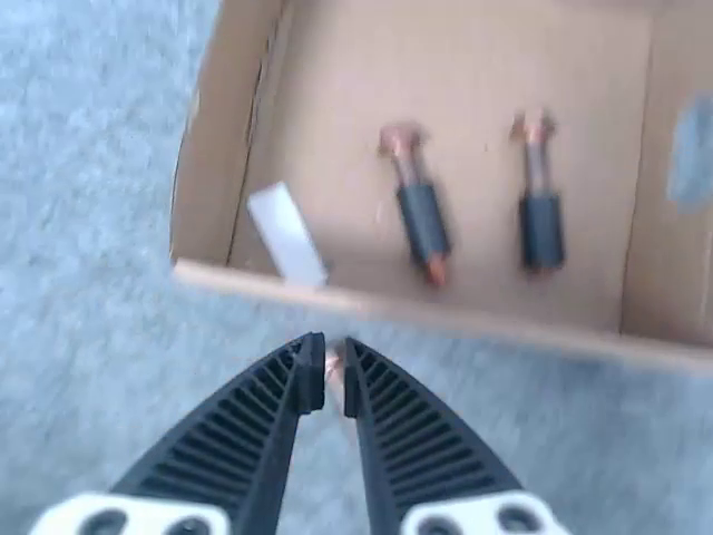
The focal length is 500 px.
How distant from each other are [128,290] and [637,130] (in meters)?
0.251

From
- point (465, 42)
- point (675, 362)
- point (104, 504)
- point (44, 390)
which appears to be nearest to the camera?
point (104, 504)

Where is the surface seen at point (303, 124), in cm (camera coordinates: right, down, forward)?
(-3.0, -6.7, 23.6)

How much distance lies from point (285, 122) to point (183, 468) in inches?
7.23

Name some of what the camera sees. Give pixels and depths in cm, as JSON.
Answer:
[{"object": "small white label", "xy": [286, 233], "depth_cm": 22.9}, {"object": "box", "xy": [400, 308], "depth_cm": 16.1}]

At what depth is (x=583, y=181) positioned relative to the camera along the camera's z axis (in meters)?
0.241

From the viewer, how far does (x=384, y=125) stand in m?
0.238

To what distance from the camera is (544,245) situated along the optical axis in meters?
0.221

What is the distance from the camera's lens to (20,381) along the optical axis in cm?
21.7

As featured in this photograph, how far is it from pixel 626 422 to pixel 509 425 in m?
0.054

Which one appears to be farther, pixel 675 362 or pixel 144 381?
pixel 144 381

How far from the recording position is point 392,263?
0.231 m

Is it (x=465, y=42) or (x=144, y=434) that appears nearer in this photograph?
(x=144, y=434)

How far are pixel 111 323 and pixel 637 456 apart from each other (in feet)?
0.794

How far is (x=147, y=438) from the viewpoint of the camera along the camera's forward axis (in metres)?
0.217

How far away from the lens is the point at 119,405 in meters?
0.218

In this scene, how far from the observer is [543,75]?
247 mm

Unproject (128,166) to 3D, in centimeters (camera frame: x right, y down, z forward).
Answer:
(-10.9, -4.6, 23.1)
